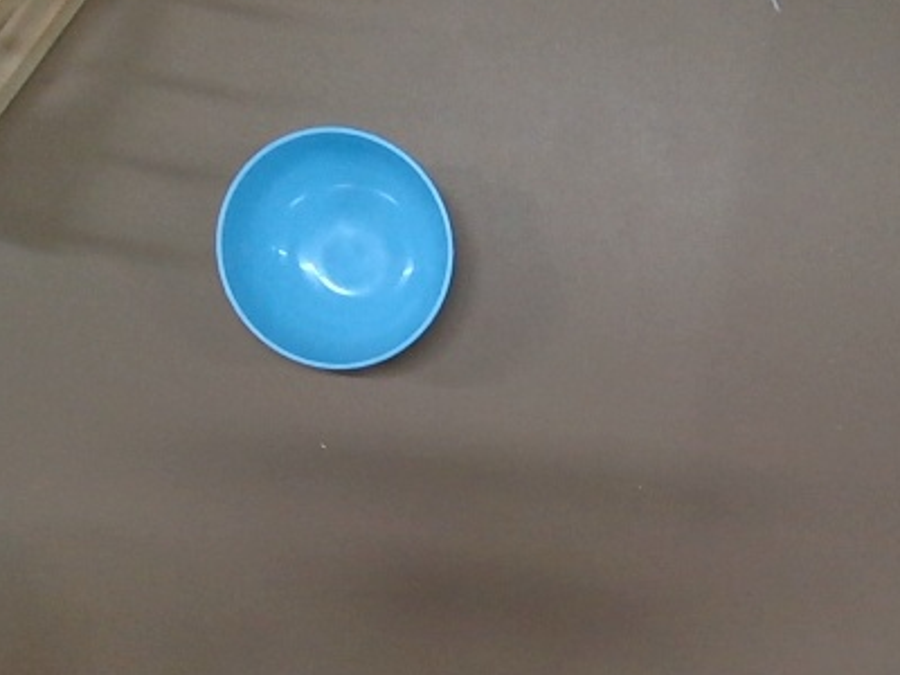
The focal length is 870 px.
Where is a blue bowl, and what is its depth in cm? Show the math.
Position in the image: (334, 230)
Edges: (335, 129), (335, 367)
Size in the image = 367 - 129 = 238 px
Physical size ~ 13.6 cm
Depth = focal length * physical size / size in the image = 870 * 13.6 / 238 = 49.7 cm
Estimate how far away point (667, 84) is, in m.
0.526
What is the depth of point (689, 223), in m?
0.541
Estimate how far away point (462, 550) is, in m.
0.579
